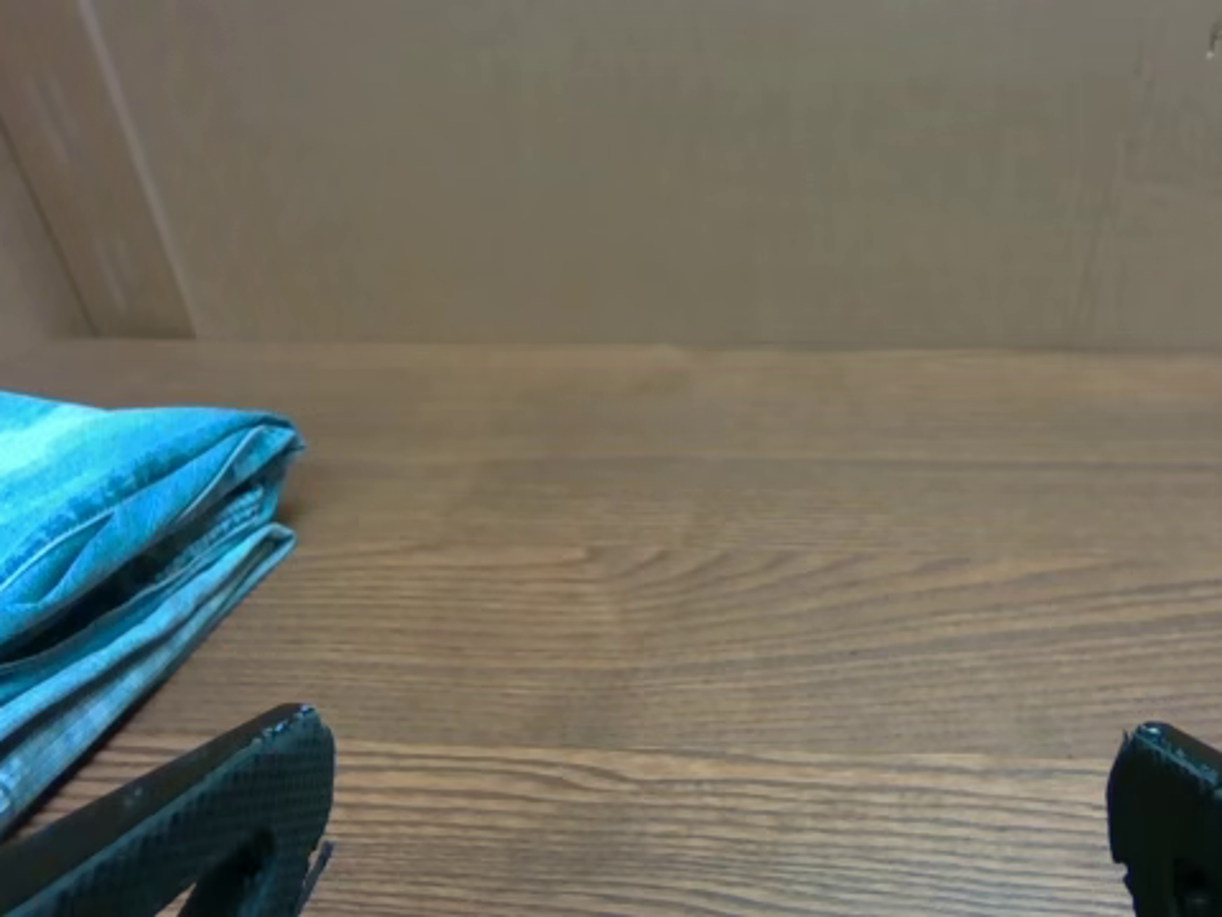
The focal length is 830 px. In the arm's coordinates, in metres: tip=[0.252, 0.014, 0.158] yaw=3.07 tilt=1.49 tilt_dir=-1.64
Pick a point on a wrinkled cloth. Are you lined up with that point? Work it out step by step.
Wrinkled cloth: pixel (100, 536)
Spot straight below the gripper: below the picture
Error right in the picture ≈ -0.222 m
Error up in the picture ≈ 0.170 m
Picture right, in the arm's axes = (cos(yaw), sin(yaw)) = (cos(3.07), sin(3.07)) = (-0.997, 0.072)
Picture up, in the arm's axes = (-sin(yaw), cos(yaw)) = (-0.072, -0.997)
Move = error right · picture right + error up · picture up = -0.222 · (-0.997, 0.072) + 0.170 · (-0.072, -0.997) = (0.209, -0.185) m
Target = tip + move = (0.252, 0.014) + (0.209, -0.185) = (0.461, -0.171) m
Distance to move = √(0.209² + (-0.185)²) = 0.279 m
Lined up (within 0.02 m)? 0.279 ≥ 0.02, so no
